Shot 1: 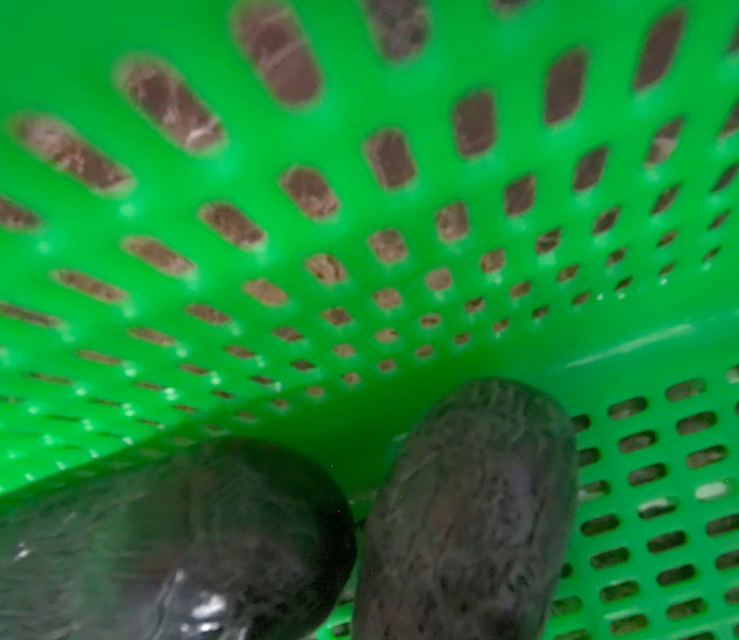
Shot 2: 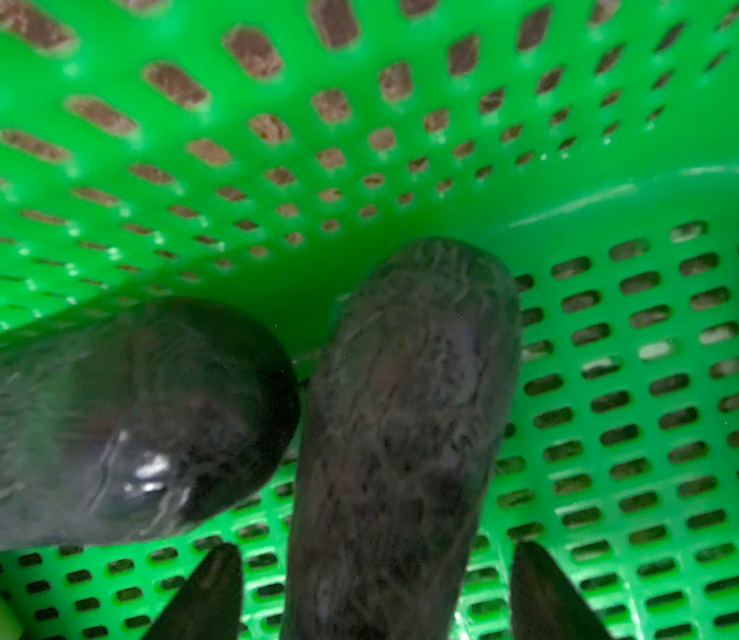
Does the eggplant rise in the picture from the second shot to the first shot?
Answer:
No.
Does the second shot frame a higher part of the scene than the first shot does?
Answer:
No.
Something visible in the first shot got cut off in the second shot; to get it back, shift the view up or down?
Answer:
Up.
